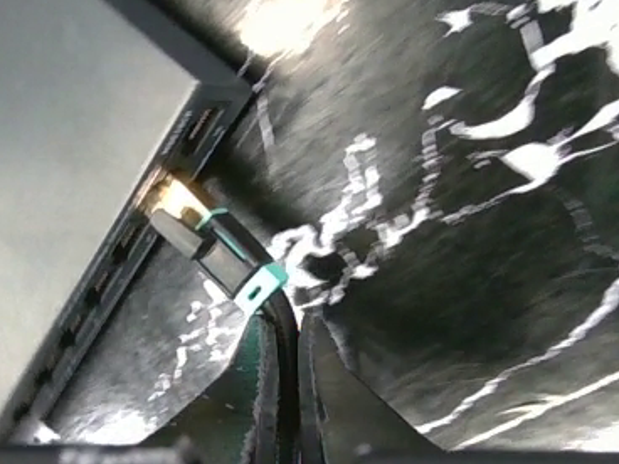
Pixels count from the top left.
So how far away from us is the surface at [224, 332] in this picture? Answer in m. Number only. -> 0.171
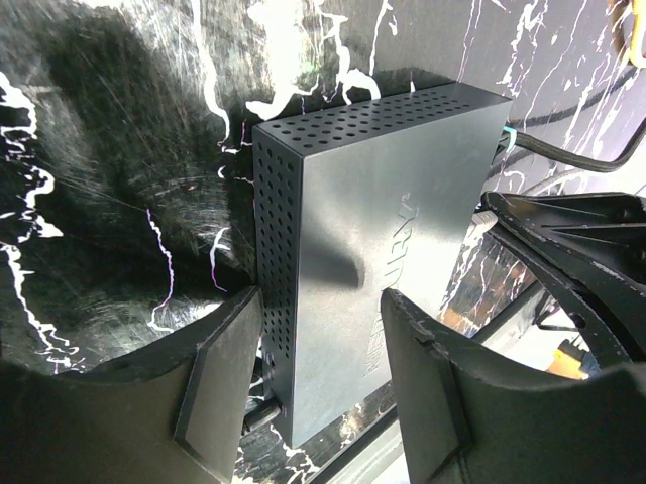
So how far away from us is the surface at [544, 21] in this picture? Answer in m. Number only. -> 0.180
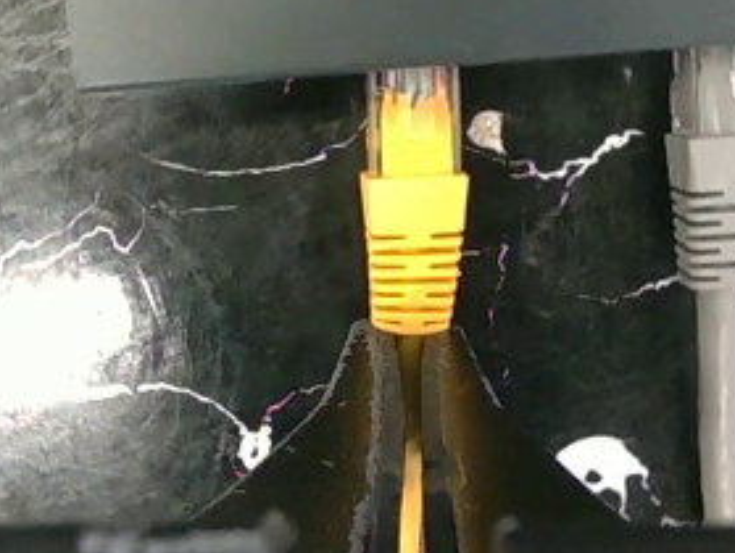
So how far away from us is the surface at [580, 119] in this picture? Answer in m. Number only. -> 0.151
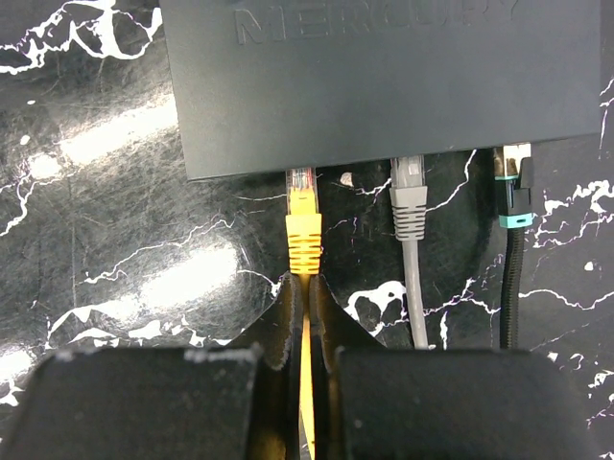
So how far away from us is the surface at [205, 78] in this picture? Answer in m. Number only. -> 0.127
